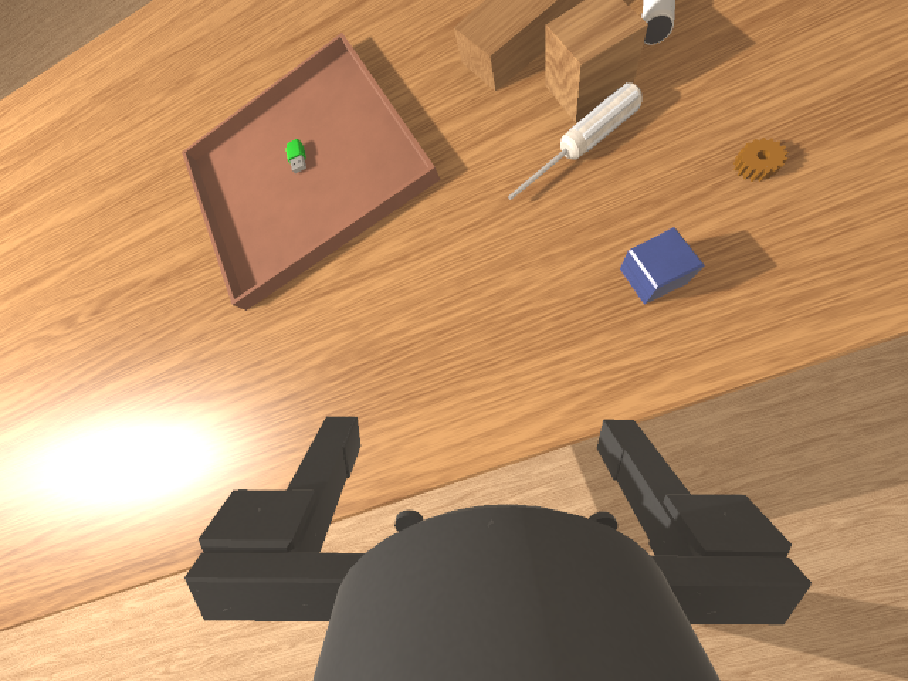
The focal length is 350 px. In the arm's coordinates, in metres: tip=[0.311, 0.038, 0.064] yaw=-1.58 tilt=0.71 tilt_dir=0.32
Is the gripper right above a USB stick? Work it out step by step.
USB stick: pixel (295, 155)
Where the gripper would land if lowered vertically: (511, 430)
Offset right in the picture ≈ -0.186 m
Offset up in the picture ≈ 0.237 m
Picture right, in the arm's axes = (cos(yaw), sin(yaw)) = (cos(-1.58), sin(-1.58)) = (-0.009, -1.000)
Picture up, in the arm's axes = (-sin(yaw), cos(yaw)) = (1.000, -0.009)
Move = offset right × picture right + offset up × picture up = -0.186 × (-0.009, -1.000) + 0.237 × (1.000, -0.009) = (0.239, 0.184) m
New position = tip + move = (0.311, 0.038) + (0.239, 0.184) = (0.550, 0.222) m
Length of the move = √(0.239² + 0.184²) = 0.302 m
Lined up (within 0.02 m)? 0.302 ≥ 0.02, so no
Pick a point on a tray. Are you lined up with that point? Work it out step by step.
Tray: pixel (312, 199)
Where the gripper would land if lowered vertically: (511, 430)
Offset right in the picture ≈ -0.169 m
Offset up in the picture ≈ 0.194 m
Picture right, in the arm's axes = (cos(yaw), sin(yaw)) = (cos(-1.58), sin(-1.58)) = (-0.009, -1.000)
Picture up, in the arm's axes = (-sin(yaw), cos(yaw)) = (1.000, -0.009)
Move = offset right × picture right + offset up × picture up = -0.169 × (-0.009, -1.000) + 0.194 × (1.000, -0.009) = (0.196, 0.167) m
New position = tip + move = (0.311, 0.038) + (0.196, 0.167) = (0.507, 0.205) m
Length of the move = √(0.196² + 0.167²) = 0.257 m
Lined up (within 0.02 m)? 0.257 ≥ 0.02, so no
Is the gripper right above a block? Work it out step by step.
Block: pixel (660, 266)
Where the gripper would land if lowered vertically: (511, 430)
Offset right in the picture ≈ 0.087 m
Offset up in the picture ≈ 0.091 m
Picture right, in the arm's axes = (cos(yaw), sin(yaw)) = (cos(-1.58), sin(-1.58)) = (-0.009, -1.000)
Picture up, in the arm's axes = (-sin(yaw), cos(yaw)) = (1.000, -0.009)
Move = offset right × picture right + offset up × picture up = 0.087 × (-0.009, -1.000) + 0.091 × (1.000, -0.009) = (0.090, -0.088) m
New position = tip + move = (0.311, 0.038) + (0.090, -0.088) = (0.401, -0.050) m
Length of the move = √(0.090² + (-0.088)²) = 0.126 m
Lined up (within 0.02 m)? 0.126 ≥ 0.02, so no
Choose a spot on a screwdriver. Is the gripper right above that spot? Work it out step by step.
Screwdriver: pixel (593, 128)
Where the gripper would land if lowered vertically: (511, 430)
Offset right in the picture ≈ 0.062 m
Offset up in the picture ≈ 0.200 m
Picture right, in the arm's axes = (cos(yaw), sin(yaw)) = (cos(-1.58), sin(-1.58)) = (-0.009, -1.000)
Picture up, in the arm's axes = (-sin(yaw), cos(yaw)) = (1.000, -0.009)
Move = offset right × picture right + offset up × picture up = 0.062 × (-0.009, -1.000) + 0.200 × (1.000, -0.009) = (0.199, -0.064) m
New position = tip + move = (0.311, 0.038) + (0.199, -0.064) = (0.510, -0.026) m
Length of the move = √(0.199² + (-0.064)²) = 0.209 m
Lined up (within 0.02 m)? 0.209 ≥ 0.02, so no
